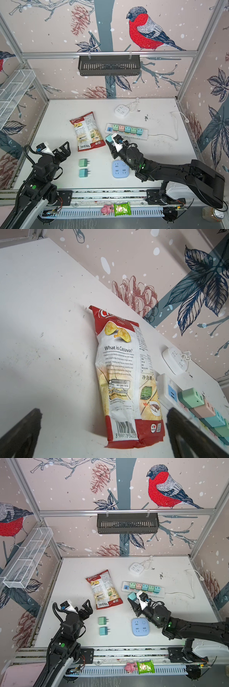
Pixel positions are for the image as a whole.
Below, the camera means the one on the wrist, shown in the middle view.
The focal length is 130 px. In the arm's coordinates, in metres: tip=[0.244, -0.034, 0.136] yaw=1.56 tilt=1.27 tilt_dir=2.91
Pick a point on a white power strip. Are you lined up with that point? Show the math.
White power strip: at (163, 385)
Going straight down, the gripper lands at: (46, 438)
Error right in the picture ≈ 0.276 m
Error up in the picture ≈ 0.126 m
Picture right, in the arm's axes = (cos(yaw), sin(yaw)) = (cos(1.56), sin(1.56)) = (0.011, 1.000)
Picture up, in the arm's axes = (-sin(yaw), cos(yaw)) = (-1.000, 0.011)
Move = error right × picture right + error up × picture up = 0.276 × (0.011, 1.000) + 0.126 × (-1.000, 0.011) = (-0.123, 0.277) m
Target = tip + move = (0.244, -0.034) + (-0.123, 0.277) = (0.121, 0.243) m
Distance to move = √((-0.123)² + 0.277²) = 0.303 m
Lined up (within 0.02 m)? 0.303 ≥ 0.02, so no
